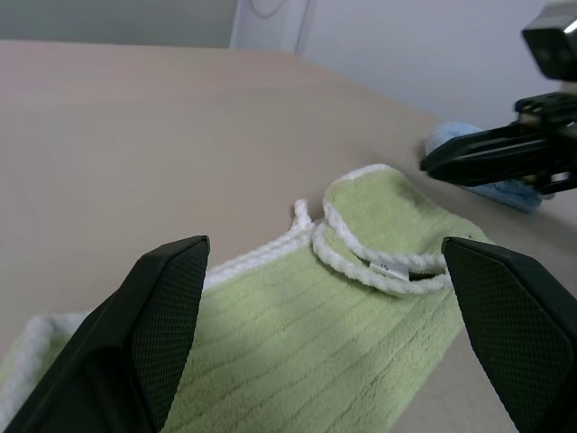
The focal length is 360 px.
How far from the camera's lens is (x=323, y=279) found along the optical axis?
19.0cm

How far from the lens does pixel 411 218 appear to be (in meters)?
0.247

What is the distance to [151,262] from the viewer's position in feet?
0.248

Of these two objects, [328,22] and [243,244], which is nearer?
[243,244]

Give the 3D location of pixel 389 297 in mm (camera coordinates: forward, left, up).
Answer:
(188, -53, -42)

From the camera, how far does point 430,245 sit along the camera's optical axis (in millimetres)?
231

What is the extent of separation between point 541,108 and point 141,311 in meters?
0.250

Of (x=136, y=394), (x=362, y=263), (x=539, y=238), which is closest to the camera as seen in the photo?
(x=136, y=394)

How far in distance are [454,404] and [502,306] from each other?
0.363 ft

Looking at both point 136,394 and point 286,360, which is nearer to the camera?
point 136,394

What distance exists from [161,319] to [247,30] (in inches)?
39.39

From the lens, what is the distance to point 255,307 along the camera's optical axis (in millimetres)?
165

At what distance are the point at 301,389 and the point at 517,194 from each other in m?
0.322

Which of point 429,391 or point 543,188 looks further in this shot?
point 543,188

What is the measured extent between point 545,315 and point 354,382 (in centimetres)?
10.1

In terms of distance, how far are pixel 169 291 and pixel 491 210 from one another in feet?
1.137

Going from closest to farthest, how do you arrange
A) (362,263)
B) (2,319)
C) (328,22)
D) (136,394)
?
(136,394) < (2,319) < (362,263) < (328,22)

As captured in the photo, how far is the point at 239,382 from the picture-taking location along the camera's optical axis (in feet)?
0.439

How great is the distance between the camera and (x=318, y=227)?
0.219 m

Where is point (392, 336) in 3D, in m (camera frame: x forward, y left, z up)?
(0.171, -0.050, -0.057)

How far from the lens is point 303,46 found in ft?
2.833

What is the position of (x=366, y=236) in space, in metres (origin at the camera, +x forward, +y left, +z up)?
(0.219, -0.048, -0.012)

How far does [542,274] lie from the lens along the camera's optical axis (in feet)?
0.235
